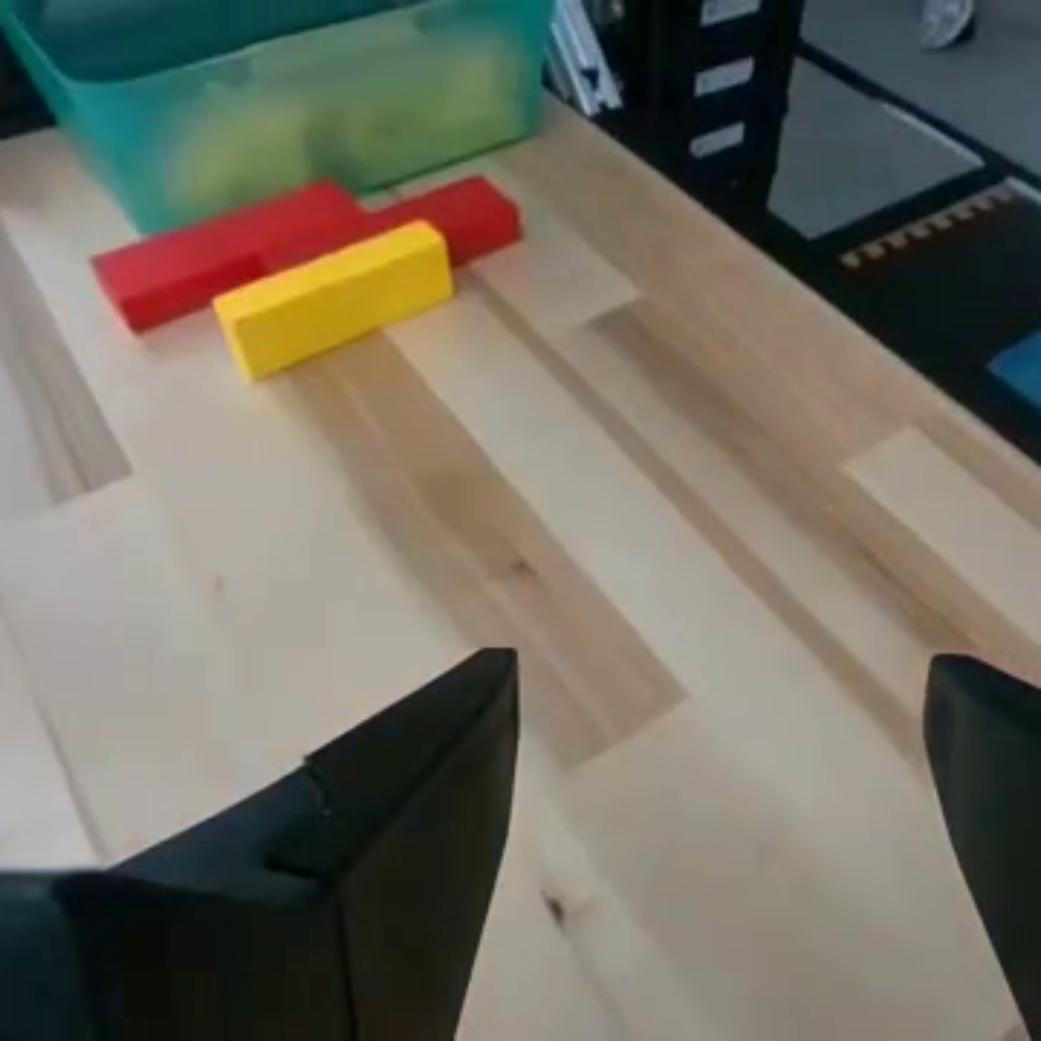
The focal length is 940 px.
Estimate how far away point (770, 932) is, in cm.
20.2
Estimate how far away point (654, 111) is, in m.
0.556
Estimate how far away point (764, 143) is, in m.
0.627
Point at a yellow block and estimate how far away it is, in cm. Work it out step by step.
Pixel: (328, 302)
Edge pixels: (230, 341), (445, 255)
Apparent size = √((445 − 230)² + (341 − 255)²) = 232 px
True size ≈ 7.5 cm
Depth = focal length × true size / apparent size = 940 × 7.5 / 232 = 30.4 cm
